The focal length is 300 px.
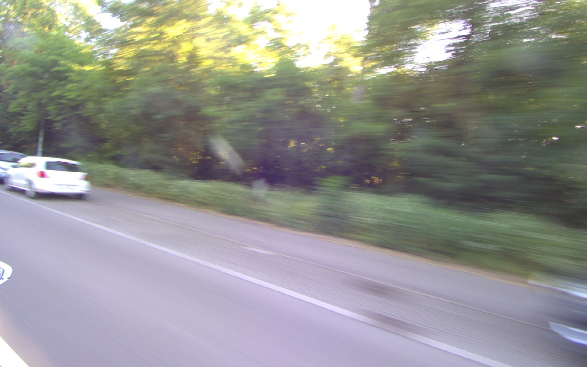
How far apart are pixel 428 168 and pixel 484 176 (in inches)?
58.4

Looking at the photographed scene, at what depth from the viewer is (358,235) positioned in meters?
9.15

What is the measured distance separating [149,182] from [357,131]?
9893mm

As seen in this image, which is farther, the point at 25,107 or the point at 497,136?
the point at 25,107

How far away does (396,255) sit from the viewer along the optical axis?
8.04 m

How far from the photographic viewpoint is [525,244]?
23.5ft

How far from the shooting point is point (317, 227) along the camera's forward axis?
989cm

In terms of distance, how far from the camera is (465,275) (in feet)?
22.4

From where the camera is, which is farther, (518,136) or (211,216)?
(211,216)

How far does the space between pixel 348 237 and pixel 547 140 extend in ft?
19.0

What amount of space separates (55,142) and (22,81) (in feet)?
17.0

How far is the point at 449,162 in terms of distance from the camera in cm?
882

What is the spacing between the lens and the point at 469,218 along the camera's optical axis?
803 centimetres

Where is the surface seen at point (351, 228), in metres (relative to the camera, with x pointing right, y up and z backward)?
(1.79, -1.13, -9.53)

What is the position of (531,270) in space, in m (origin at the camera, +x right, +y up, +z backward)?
(5.70, -1.83, -7.27)

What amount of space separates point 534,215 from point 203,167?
19.1 metres

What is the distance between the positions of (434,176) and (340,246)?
12.4ft

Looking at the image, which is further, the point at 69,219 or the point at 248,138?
the point at 248,138

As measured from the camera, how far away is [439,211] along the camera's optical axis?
773 centimetres

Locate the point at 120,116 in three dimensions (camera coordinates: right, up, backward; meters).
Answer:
(-7.59, 3.14, -13.13)

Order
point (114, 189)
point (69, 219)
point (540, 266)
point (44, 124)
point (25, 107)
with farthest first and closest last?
point (44, 124) → point (25, 107) → point (114, 189) → point (69, 219) → point (540, 266)

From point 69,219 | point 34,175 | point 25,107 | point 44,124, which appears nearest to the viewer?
point 69,219

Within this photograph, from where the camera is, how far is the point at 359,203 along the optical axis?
8.75m
